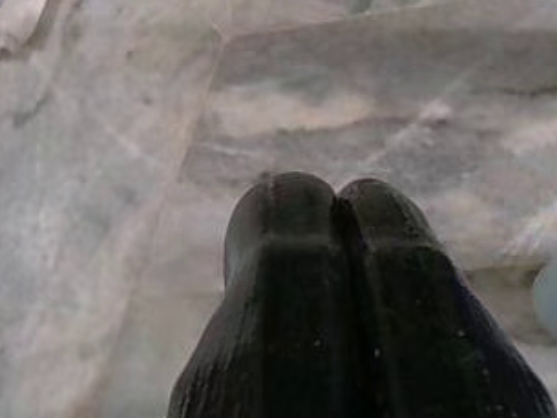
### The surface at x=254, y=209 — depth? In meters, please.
0.087

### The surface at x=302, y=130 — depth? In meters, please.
0.815

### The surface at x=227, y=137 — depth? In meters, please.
0.837

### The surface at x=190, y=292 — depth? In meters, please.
0.790

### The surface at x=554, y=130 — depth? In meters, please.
0.743

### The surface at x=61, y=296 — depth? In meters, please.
0.821

